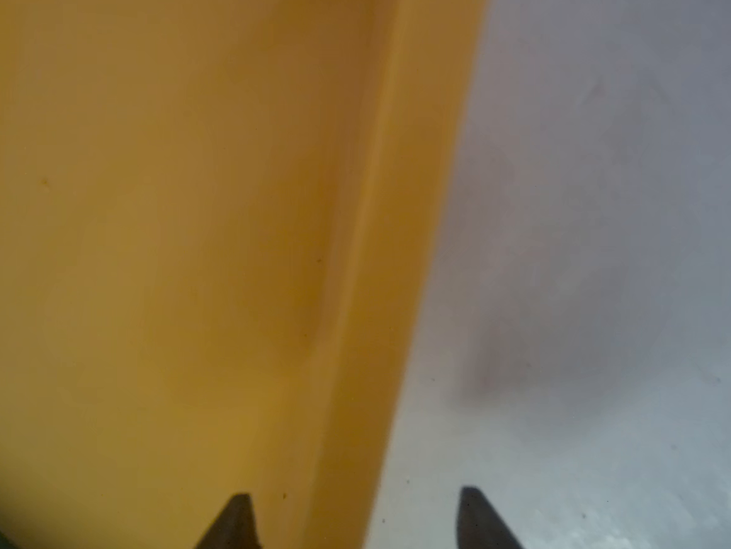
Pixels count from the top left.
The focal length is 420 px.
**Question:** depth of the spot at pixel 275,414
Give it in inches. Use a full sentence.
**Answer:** Measured from the camera, the spot at pixel 275,414 is 5.0 inches away.

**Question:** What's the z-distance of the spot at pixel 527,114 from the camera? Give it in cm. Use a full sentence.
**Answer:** From the lens, the spot at pixel 527,114 is about 10.1 centimeters away.

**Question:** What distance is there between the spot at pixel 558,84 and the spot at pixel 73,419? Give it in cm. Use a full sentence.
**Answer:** The Euclidean distance from the spot at pixel 558,84 to the spot at pixel 73,419 measures 17.5 centimeters.

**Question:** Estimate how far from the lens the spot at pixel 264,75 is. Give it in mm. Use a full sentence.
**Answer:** The distance from the camera to the spot at pixel 264,75 is 111 millimeters.

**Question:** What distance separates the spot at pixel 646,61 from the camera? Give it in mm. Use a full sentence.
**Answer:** In this image, the depth of the spot at pixel 646,61 is roughly 92 millimeters.

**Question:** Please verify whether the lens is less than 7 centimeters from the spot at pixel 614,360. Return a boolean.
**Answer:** false

